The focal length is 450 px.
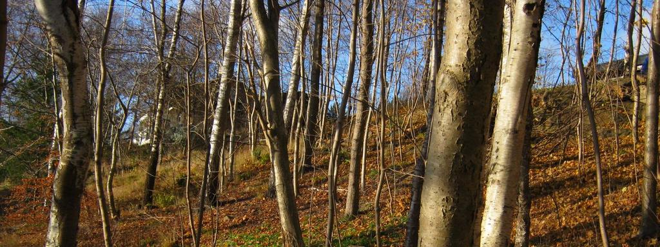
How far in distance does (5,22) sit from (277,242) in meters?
6.83

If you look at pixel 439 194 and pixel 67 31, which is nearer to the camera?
pixel 439 194

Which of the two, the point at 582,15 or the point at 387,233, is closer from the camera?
the point at 582,15

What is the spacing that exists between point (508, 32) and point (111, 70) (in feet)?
40.5

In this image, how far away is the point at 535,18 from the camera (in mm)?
2508

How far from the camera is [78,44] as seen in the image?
4562 millimetres

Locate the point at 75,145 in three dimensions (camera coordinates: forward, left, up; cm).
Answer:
(450, 254, -22)

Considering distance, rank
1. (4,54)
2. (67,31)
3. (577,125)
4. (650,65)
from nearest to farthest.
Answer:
(4,54) → (67,31) → (650,65) → (577,125)

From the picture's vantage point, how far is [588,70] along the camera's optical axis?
28.5 feet

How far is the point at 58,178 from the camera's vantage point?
4457 mm

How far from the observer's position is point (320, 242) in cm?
754

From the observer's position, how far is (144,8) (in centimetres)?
415

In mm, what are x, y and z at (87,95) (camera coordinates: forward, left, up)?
(4621, 2489, 288)

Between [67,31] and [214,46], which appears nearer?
[67,31]

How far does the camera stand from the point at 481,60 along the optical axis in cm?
190

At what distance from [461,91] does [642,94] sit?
12538 mm

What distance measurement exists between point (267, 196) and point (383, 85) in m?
8.51

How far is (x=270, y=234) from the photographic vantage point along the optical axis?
8.76 metres

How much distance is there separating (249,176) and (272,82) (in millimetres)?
10739

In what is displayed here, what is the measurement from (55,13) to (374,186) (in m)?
8.04

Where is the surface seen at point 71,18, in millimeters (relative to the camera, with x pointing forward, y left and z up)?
(4441, 2557, 1035)

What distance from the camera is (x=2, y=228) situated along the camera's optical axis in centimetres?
1138

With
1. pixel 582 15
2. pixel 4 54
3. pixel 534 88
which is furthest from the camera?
pixel 534 88
